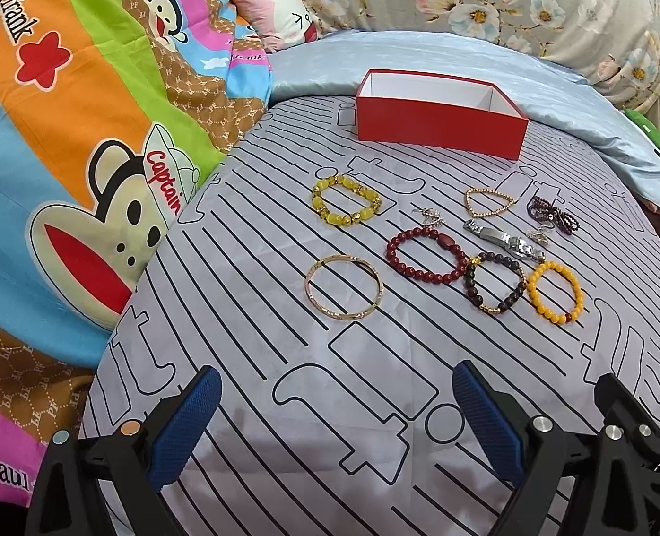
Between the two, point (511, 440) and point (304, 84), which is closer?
point (511, 440)

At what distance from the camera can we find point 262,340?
0.20 meters

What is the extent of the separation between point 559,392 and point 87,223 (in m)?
0.40

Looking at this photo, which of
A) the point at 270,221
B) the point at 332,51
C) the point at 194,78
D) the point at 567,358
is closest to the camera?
the point at 567,358

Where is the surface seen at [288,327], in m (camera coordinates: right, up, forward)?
(-0.030, -0.042, 0.204)

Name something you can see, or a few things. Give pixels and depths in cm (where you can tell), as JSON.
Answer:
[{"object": "yellow stone bracelet", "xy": [345, 202]}, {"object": "striped grey bedsheet", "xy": [250, 332], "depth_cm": 20.3}, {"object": "colourful cartoon blanket", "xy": [50, 161]}, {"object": "gold bangle", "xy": [343, 287]}, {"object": "dark bead bracelet", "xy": [494, 283]}, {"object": "red bead bracelet", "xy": [424, 255]}]

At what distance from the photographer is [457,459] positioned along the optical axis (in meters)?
0.13

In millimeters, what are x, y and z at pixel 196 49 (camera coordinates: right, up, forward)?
(-287, 475, 447)

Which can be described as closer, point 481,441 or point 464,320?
point 481,441

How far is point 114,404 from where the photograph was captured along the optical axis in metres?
0.17

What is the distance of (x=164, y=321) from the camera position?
0.696 ft

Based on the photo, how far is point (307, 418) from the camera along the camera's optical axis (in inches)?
6.32

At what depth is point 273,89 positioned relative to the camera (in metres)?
0.49

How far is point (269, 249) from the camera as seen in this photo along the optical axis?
0.25 metres

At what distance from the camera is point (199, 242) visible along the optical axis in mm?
266

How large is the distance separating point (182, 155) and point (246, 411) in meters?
0.30

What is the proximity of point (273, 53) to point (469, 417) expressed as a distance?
1049 mm

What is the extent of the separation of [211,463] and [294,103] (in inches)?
21.96
